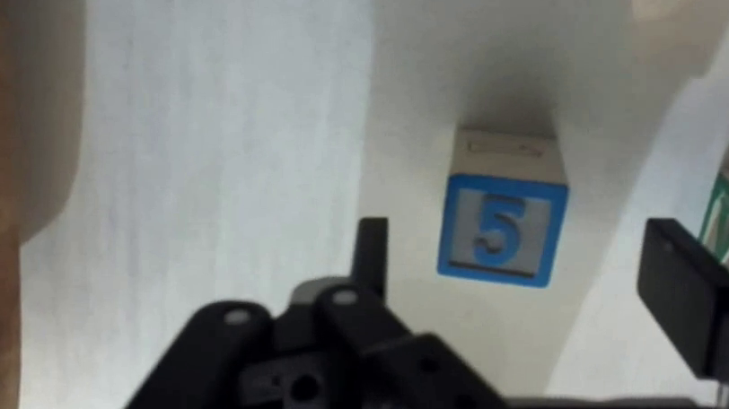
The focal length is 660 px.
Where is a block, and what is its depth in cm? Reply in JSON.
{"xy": [505, 201], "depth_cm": 15.8}
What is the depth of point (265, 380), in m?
0.112
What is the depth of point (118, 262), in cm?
22.0
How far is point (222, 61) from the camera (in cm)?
18.5
